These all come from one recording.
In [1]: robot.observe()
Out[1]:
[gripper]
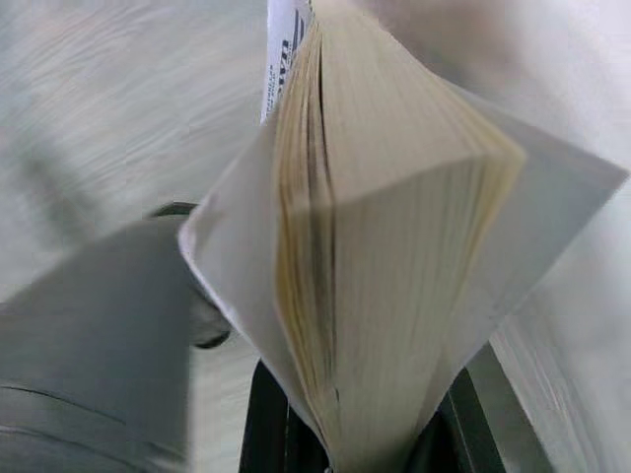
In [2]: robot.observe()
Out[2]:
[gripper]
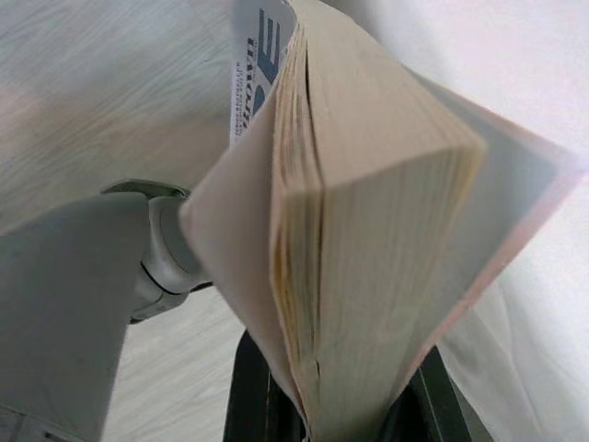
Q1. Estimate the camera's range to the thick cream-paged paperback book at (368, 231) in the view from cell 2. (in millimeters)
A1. 57

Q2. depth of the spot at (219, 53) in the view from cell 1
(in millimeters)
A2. 604

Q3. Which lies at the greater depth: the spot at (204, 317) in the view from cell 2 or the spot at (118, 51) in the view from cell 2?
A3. spot at (204, 317) in the view from cell 2

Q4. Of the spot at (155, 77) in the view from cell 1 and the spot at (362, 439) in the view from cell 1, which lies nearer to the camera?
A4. spot at (362, 439) in the view from cell 1

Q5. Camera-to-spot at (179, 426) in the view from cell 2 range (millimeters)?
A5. 746

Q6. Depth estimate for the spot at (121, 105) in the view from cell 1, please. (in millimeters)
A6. 640

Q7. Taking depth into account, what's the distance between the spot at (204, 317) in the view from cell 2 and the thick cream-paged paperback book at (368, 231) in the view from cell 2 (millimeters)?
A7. 688

